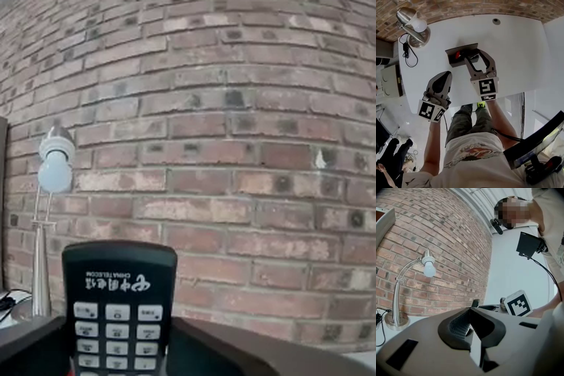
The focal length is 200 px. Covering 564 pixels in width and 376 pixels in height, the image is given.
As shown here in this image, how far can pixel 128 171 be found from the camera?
1.445ft

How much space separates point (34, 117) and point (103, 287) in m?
0.66

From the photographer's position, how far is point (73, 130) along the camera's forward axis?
1.540 feet

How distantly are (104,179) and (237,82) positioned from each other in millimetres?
370

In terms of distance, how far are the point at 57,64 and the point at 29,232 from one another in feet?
1.79

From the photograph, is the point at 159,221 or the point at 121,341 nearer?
the point at 121,341

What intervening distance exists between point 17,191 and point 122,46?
0.53m

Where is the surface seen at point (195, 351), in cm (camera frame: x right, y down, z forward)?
(0.7, 6.4, 6.6)

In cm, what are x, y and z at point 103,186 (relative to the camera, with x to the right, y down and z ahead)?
(-19.5, -0.9, 44.2)

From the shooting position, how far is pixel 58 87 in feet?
1.64

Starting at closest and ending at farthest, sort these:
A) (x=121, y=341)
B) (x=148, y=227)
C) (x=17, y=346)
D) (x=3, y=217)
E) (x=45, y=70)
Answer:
(x=17, y=346) < (x=121, y=341) < (x=148, y=227) < (x=3, y=217) < (x=45, y=70)

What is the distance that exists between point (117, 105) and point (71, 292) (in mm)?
483

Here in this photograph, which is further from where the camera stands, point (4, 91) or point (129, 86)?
point (4, 91)

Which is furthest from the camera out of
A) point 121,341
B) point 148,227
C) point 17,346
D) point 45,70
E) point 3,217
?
point 45,70

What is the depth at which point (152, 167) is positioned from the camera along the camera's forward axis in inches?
17.32

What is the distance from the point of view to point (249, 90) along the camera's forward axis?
444 mm

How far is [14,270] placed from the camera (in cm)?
43.7

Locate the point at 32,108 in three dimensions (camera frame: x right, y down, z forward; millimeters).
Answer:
(-469, -283, 503)

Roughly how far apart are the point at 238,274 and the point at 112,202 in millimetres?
312

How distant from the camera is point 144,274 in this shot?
86 mm

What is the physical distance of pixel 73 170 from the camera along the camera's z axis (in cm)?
45.7

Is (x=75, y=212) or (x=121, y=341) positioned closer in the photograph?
(x=121, y=341)

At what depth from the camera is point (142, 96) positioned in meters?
0.47
